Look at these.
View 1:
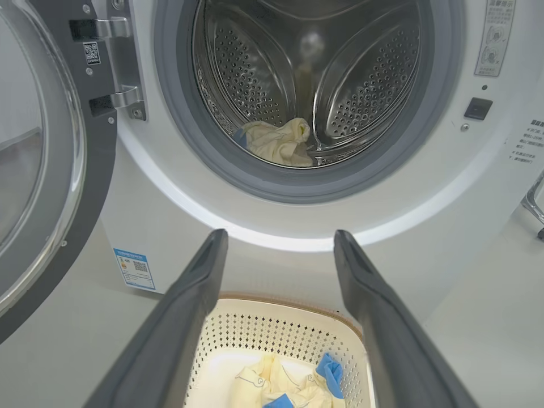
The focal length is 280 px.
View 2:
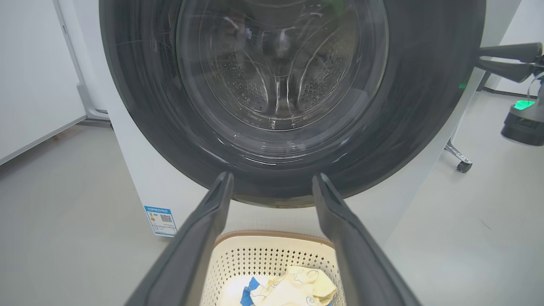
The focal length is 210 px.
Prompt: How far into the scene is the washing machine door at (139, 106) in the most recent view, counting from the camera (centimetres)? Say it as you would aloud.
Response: Thirty-one centimetres

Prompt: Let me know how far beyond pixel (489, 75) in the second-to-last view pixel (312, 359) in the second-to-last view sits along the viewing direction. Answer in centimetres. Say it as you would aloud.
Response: Twenty-three centimetres

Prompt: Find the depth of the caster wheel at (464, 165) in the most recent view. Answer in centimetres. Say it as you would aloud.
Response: Ninety-two centimetres

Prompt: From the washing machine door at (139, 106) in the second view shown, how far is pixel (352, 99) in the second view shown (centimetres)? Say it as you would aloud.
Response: Thirty-three centimetres

